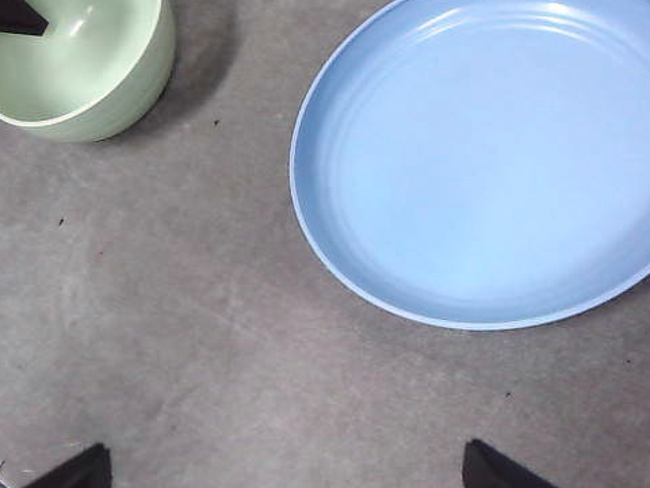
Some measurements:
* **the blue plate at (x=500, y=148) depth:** 314 mm
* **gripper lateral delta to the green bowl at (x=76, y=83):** 150 mm to the left
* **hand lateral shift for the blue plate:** 109 mm to the right
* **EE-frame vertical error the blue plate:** 38 mm up
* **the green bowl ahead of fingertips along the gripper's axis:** 364 mm
